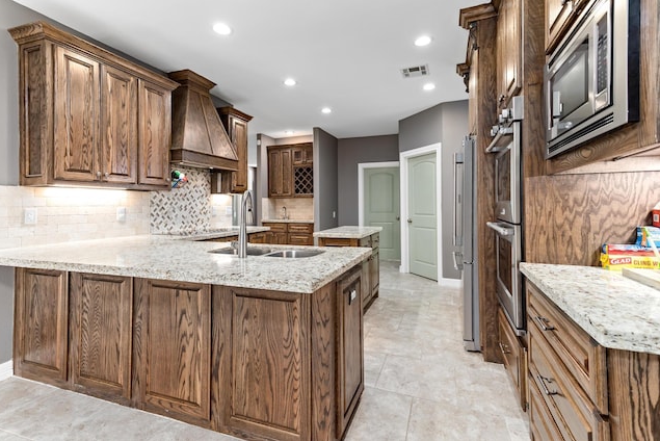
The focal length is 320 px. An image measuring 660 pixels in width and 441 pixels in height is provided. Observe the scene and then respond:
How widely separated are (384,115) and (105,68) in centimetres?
390

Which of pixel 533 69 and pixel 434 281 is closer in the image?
pixel 533 69

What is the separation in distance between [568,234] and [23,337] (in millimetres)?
3367

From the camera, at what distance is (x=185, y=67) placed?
3.40m

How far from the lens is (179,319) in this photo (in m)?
1.66

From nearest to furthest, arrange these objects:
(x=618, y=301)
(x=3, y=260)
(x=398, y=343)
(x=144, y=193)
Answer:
(x=618, y=301)
(x=3, y=260)
(x=398, y=343)
(x=144, y=193)

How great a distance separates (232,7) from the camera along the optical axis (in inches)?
94.8

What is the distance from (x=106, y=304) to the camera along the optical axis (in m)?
1.86

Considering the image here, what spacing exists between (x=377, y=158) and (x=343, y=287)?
18.0 feet

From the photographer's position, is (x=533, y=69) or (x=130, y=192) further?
(x=130, y=192)

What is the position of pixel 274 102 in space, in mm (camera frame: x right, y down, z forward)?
(-789, -1691, 4578)

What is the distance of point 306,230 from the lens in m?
6.19

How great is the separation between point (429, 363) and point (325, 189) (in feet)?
14.2

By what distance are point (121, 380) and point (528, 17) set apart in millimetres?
2904

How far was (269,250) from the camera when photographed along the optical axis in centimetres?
227

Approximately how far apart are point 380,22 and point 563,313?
2.54 metres

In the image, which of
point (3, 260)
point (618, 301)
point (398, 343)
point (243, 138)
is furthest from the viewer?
point (243, 138)

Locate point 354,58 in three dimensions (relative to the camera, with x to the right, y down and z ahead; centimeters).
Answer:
(26, -166, 328)

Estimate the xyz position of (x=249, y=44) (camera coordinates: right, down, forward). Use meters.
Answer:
(-0.74, -1.63, 2.95)

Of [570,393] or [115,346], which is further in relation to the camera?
[115,346]

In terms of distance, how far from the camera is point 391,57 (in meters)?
3.26

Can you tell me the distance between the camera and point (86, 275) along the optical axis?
1923 millimetres

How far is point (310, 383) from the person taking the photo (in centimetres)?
143
